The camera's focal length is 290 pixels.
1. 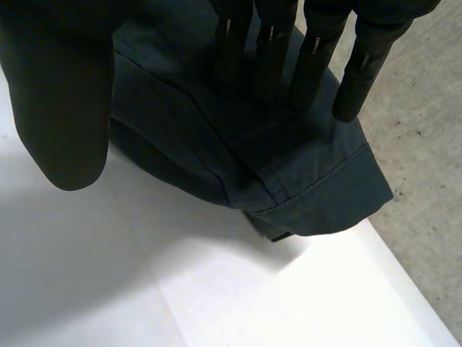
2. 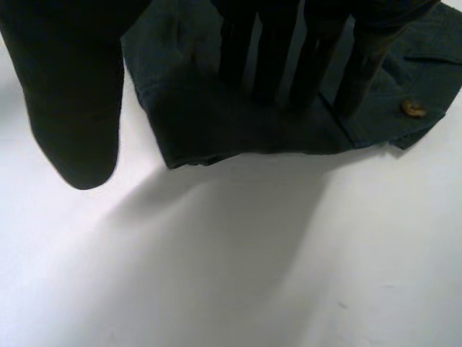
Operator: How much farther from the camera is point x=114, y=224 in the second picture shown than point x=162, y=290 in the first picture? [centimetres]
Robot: 5.0 centimeters.
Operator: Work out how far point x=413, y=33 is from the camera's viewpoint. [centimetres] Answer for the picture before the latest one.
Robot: Approx. 54.5 centimeters.
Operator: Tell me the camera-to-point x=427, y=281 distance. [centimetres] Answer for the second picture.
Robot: Approx. 29.0 centimeters.
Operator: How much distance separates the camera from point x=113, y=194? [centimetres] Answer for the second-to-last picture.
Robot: Approx. 25.6 centimeters.
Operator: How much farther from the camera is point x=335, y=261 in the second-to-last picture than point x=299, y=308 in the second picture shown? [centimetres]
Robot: 15.5 centimeters.
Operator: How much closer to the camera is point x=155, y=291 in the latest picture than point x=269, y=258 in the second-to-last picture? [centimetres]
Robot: 7.1 centimeters.
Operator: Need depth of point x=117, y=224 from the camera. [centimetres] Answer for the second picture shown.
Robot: Approx. 28.9 centimeters.
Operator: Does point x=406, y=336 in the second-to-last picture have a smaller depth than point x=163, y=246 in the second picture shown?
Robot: Nope.
